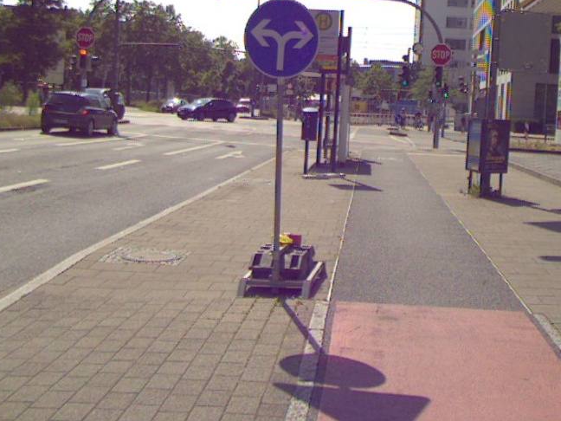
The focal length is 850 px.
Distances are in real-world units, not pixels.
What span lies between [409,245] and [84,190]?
6261 mm

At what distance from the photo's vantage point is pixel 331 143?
69.7 feet

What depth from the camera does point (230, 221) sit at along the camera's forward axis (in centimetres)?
990

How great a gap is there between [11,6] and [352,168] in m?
64.2

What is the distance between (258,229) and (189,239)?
110 centimetres

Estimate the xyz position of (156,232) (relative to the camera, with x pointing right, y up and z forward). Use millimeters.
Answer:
(-1284, -204, 9025)

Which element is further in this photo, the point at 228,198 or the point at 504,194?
the point at 504,194

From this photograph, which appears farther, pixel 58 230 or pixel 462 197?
pixel 462 197

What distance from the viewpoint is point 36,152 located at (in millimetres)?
18946

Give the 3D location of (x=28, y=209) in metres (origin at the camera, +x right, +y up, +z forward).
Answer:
(-3.13, 0.04, 10.83)

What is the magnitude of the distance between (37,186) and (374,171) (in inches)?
276

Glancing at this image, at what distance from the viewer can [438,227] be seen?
32.6 feet

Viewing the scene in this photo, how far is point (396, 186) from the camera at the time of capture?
14478 mm

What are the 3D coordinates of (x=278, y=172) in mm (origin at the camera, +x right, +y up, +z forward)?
(-20, 711, 16632)

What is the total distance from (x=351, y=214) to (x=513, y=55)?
6.06 metres

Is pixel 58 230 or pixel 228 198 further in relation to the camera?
pixel 228 198

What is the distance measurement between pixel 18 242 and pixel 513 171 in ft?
42.4

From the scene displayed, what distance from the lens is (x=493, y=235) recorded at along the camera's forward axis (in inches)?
372

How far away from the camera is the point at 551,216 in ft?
37.4

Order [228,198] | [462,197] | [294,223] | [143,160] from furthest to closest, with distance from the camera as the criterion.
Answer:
[143,160], [462,197], [228,198], [294,223]

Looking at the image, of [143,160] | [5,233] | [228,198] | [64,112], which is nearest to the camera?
[5,233]

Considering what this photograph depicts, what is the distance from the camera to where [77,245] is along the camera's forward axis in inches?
317

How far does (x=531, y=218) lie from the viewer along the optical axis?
1092cm
